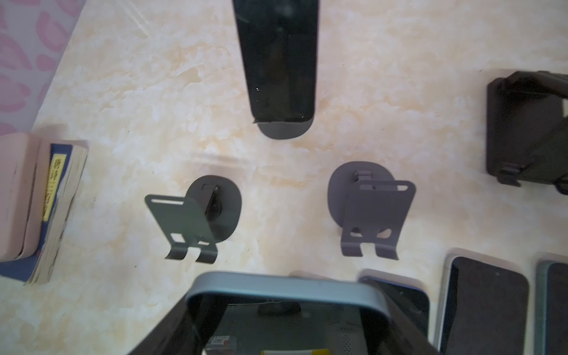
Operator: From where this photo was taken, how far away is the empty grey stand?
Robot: 19.6 cm
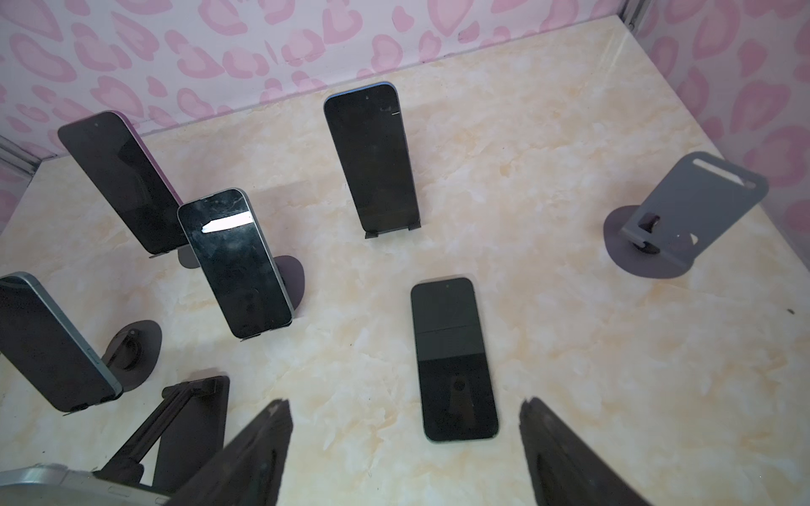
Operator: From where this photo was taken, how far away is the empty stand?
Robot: 24.4 cm
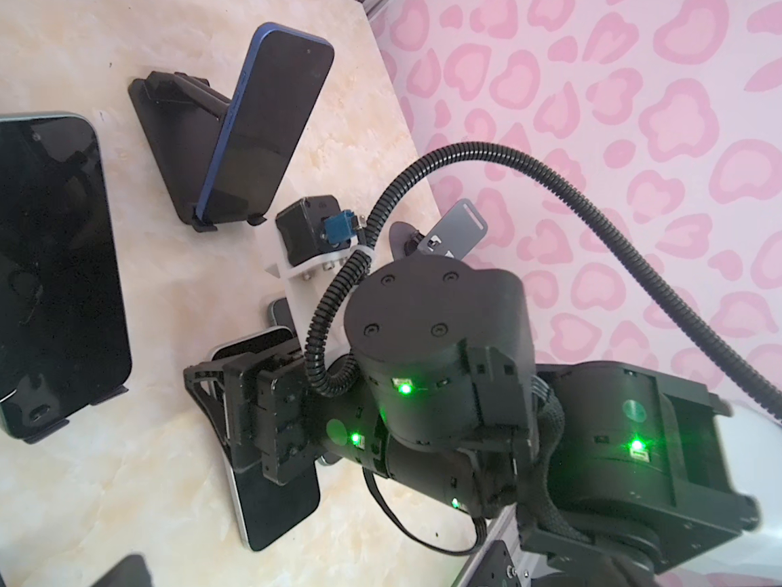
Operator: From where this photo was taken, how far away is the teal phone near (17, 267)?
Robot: 20.7 cm
